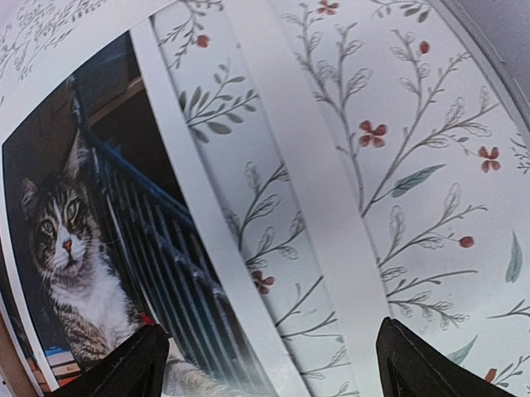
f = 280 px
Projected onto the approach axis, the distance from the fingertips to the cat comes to 4.3 cm.
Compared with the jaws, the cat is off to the left.
